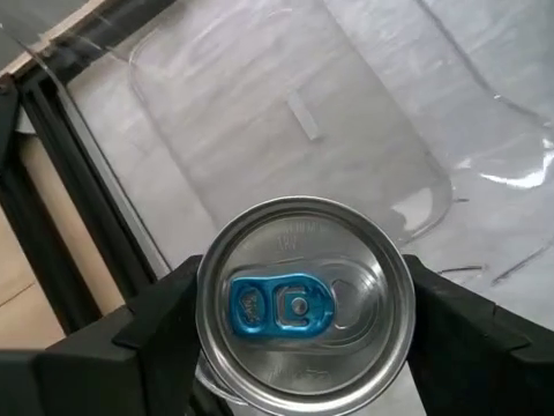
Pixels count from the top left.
distance from camera to point x=142, y=259: 27.1 cm
3D distance between the black frame rail at x=70, y=162 and the silver-and-blue soda can at x=300, y=306: 24.9 cm
the black frame rail at x=70, y=162 camera depth: 27.3 cm
Euclidean point x=215, y=136–point x=142, y=259: 10.4 cm
point x=424, y=102 vs the silver-and-blue soda can at x=300, y=306 farther: point x=424, y=102
